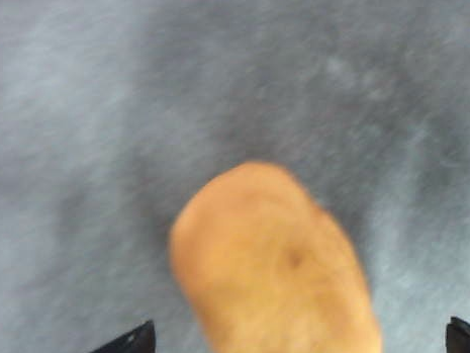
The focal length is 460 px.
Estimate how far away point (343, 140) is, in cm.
20.0
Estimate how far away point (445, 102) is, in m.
0.217
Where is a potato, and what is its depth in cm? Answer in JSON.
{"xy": [266, 267], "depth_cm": 13.6}
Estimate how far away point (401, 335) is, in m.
0.212
